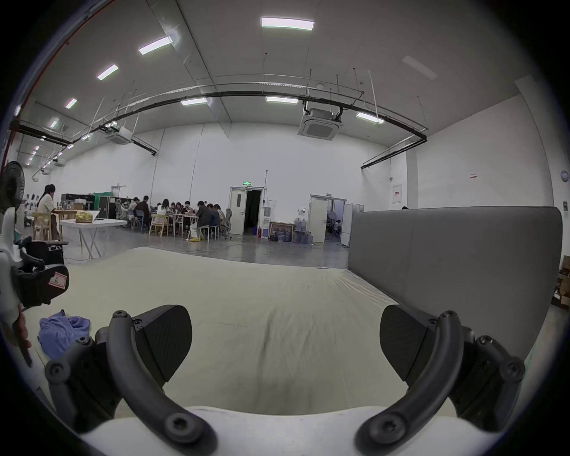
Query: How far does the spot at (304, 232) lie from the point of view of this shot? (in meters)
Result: 6.762
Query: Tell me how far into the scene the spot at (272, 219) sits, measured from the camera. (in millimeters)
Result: 7332
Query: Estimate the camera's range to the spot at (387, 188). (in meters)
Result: 7.577
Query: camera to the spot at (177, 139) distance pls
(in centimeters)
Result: 674.2
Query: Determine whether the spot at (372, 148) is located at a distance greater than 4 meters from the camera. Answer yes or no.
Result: Yes
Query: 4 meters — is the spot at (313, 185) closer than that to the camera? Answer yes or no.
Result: No
